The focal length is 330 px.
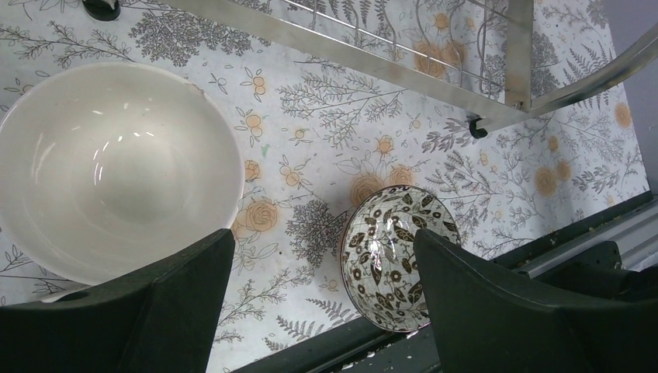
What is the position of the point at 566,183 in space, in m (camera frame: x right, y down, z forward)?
(0.315, -0.009, 0.441)

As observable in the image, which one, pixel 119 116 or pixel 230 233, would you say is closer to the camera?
pixel 230 233

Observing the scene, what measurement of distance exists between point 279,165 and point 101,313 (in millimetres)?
238

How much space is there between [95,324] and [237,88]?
0.256m

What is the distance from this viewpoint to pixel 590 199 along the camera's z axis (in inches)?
18.03

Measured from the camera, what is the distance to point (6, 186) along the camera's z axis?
15.6 centimetres

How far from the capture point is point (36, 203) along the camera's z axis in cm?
16.7

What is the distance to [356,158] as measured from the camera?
32.5 cm

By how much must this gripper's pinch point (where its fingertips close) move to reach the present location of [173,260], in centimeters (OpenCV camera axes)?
(-4.6, 0.3, -4.8)

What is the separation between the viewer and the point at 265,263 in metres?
0.283

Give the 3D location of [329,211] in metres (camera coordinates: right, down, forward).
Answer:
(-0.001, 0.020, 0.310)

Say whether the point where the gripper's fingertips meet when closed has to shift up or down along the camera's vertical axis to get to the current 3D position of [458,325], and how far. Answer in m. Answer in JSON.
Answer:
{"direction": "down", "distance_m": 0.023}

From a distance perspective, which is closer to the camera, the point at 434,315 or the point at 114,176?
the point at 434,315

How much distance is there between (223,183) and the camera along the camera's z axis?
0.667 ft

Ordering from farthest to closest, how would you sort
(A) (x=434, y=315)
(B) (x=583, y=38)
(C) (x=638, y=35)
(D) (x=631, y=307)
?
(C) (x=638, y=35)
(B) (x=583, y=38)
(A) (x=434, y=315)
(D) (x=631, y=307)

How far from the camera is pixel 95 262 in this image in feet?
0.567

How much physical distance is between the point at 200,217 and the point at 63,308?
0.543 ft

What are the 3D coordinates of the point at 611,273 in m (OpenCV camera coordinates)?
(0.315, 0.094, 0.370)

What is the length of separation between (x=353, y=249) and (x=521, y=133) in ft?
0.915

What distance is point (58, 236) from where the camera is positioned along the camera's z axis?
171 mm

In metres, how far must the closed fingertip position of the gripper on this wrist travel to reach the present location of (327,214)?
0.159

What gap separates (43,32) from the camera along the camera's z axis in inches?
9.40

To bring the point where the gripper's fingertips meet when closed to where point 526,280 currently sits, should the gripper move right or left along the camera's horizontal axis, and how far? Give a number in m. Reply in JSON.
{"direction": "right", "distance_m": 0.054}

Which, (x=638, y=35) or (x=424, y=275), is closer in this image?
(x=424, y=275)

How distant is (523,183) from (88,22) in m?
0.467

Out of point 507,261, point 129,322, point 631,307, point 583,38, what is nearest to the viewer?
point 631,307

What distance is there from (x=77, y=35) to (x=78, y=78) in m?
0.116
